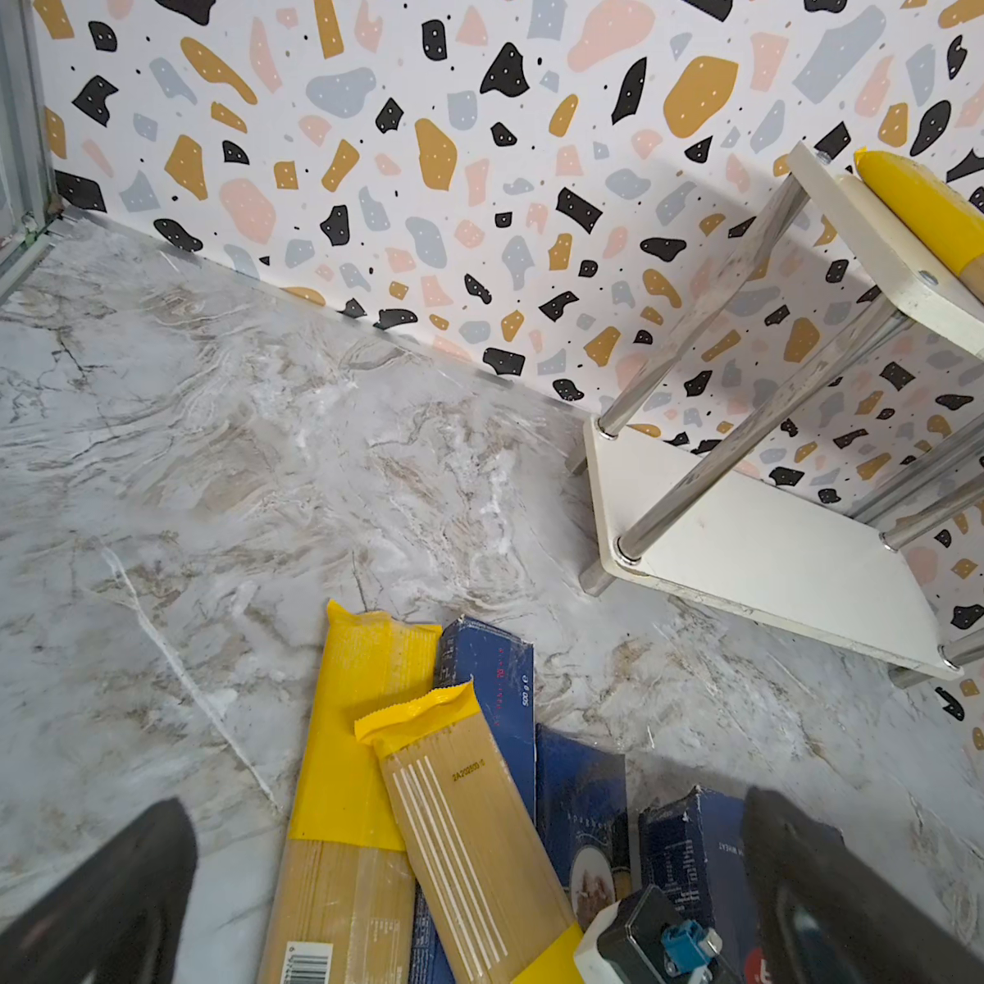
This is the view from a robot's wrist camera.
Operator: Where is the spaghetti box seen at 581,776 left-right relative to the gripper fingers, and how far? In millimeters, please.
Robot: 82 millimeters right
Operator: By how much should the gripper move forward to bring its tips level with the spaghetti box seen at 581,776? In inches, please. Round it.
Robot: 9 inches
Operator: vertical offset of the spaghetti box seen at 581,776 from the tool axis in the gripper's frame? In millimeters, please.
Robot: 264 millimeters down
